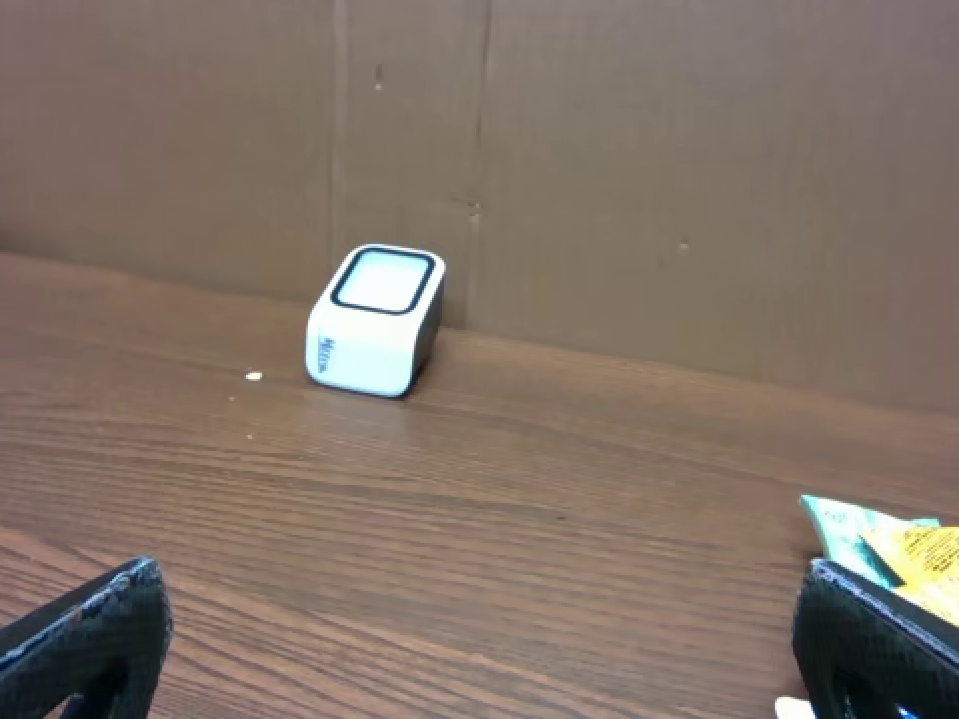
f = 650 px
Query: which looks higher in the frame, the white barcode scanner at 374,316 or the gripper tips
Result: The white barcode scanner at 374,316.
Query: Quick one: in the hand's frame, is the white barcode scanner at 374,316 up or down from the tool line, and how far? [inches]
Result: 4.4 in down.
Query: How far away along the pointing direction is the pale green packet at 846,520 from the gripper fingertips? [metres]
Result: ~0.218 m.
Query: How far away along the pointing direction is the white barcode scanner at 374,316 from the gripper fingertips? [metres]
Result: ~0.408 m.
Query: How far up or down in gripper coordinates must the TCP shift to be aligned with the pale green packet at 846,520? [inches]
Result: 6.3 in down.
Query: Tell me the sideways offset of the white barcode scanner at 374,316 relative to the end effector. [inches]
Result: 3.3 in to the left.
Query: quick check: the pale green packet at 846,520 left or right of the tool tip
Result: Right.
